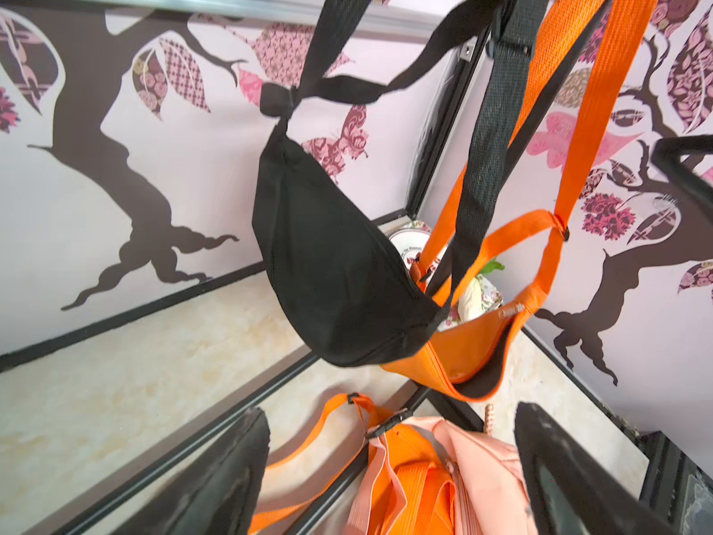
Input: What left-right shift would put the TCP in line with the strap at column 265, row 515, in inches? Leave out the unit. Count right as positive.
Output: -5.7
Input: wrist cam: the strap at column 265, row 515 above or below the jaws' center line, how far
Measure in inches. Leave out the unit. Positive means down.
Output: +12.9
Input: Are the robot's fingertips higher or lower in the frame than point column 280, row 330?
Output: lower
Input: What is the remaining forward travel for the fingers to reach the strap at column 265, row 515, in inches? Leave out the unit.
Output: 4.9
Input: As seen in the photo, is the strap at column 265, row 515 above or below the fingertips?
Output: below
